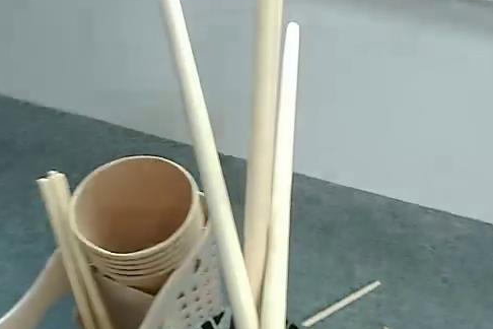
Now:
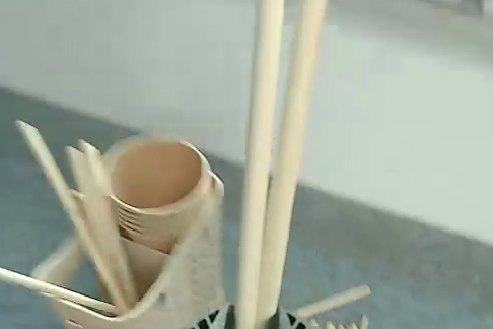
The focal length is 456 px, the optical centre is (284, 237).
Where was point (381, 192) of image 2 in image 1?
[396, 179]
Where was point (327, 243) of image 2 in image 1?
[338, 240]
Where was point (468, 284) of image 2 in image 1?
out of view
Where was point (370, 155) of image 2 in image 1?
[382, 140]
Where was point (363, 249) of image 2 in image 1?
[379, 245]
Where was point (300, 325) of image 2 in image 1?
on the gripper
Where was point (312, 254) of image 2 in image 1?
[323, 254]
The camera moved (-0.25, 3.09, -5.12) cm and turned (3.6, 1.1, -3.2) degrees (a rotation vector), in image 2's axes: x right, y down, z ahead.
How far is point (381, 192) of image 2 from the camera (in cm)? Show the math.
Match in image 1: (396, 179)
Lens distortion: small
Corrected for the turn = (396, 179) rotated by (-3.6, -1.1, 3.2) degrees = (388, 214)
Shift in y = 214 − 192 = 22 px
Pixels from centre = 214 − 237 = -23 px
Depth = (focal length × move down − pixels from centre × move ahead) / shift = (456 × 3.09 − (-23) × (-5.12)) / 22 = (1409.04 − 117.76) / 22 = 1291.28 / 22 = 58.7 cm
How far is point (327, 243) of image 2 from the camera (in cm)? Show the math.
Match in image 1: (338, 240)
Lens distortion: small
Corrected for the turn = (338, 240) rotated by (-3.6, -1.1, 3.2) degrees = (328, 271)
Shift in y = 271 − 243 = 28 px
Pixels from centre = 271 − 237 = 34 px
Depth = (focal length × move down − pixels from centre × move ahead) / shift = (456 × 3.09 − 34 × (-5.12)) / 28 = (1409.04 − (-174.08)) / 28 = 1583.12 / 28 = 56.5 cm
